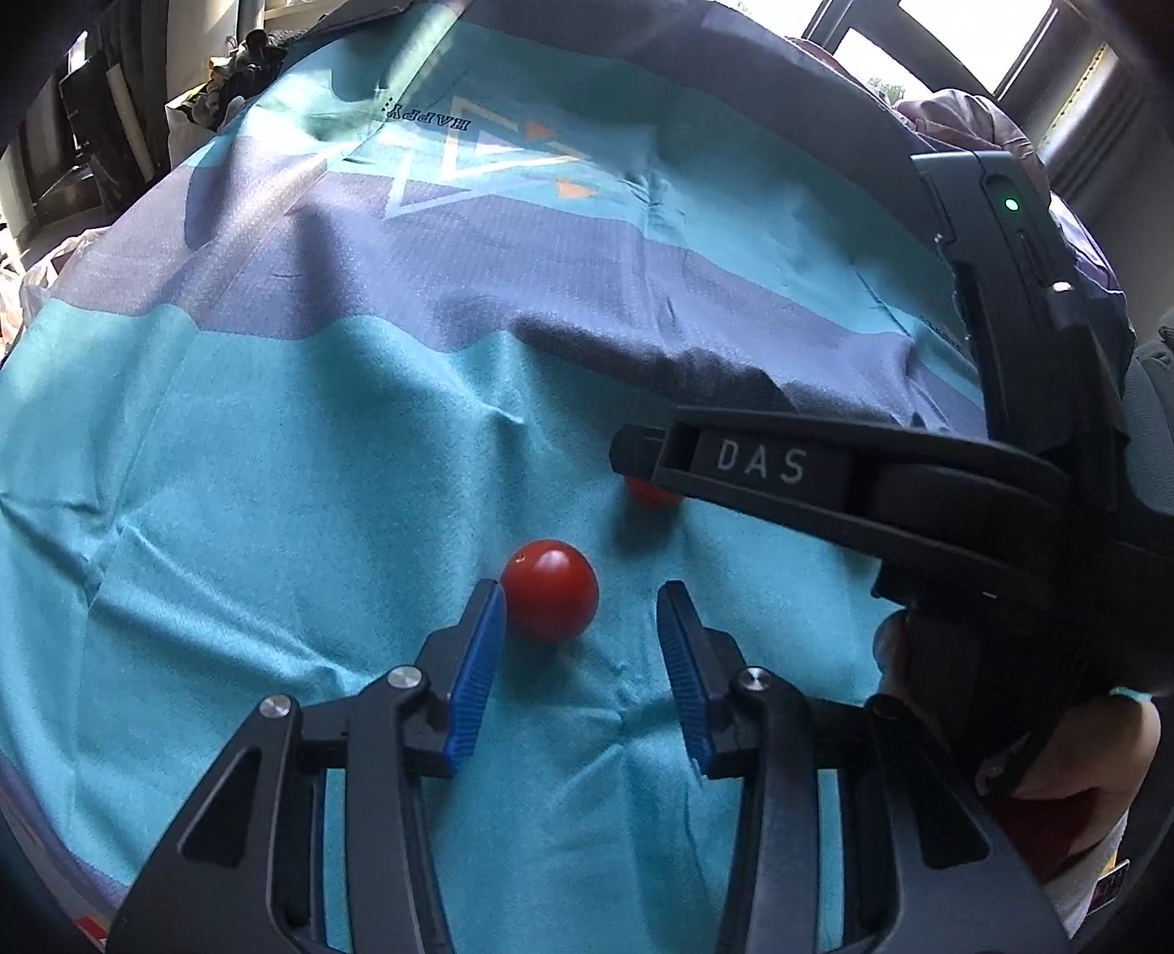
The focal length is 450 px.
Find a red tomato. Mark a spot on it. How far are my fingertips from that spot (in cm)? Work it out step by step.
Where the fingertips would meet: pixel (587, 598), depth ≈ 13.1 cm
Red tomato: pixel (548, 581), depth ≈ 12.7 cm
Ahead = object depth - fingertip depth = 12.7 - 13.1 = -0.4 cm
Right of the fingertips ≈ -1.1 cm
Down from the fingertips ≈ -0.6 cm
Total distance = √(ahead² + right² + down²) = √((-0.4)² + (-1.1)² + (-0.6)²) = 1.3 cm
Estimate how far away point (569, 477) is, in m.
0.17
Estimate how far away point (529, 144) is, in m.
0.30
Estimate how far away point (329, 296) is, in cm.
16.4
